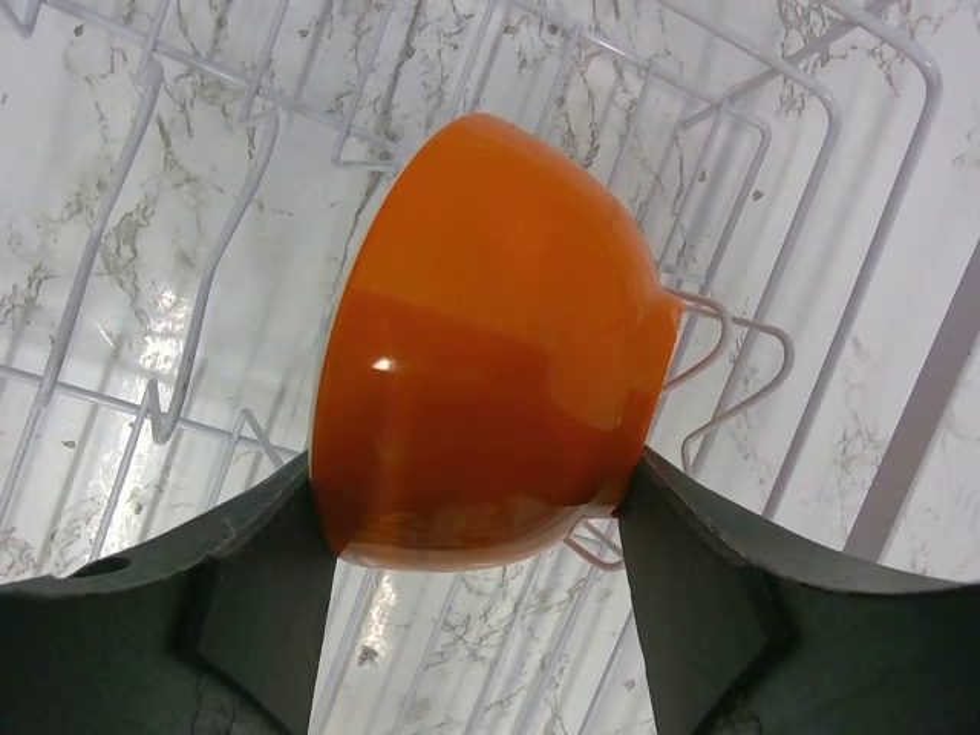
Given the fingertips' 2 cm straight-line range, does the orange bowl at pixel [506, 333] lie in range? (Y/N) N
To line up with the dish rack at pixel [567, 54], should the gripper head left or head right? right
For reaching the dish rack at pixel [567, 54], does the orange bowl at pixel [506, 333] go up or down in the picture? up
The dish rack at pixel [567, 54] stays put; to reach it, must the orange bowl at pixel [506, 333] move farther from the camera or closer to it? farther
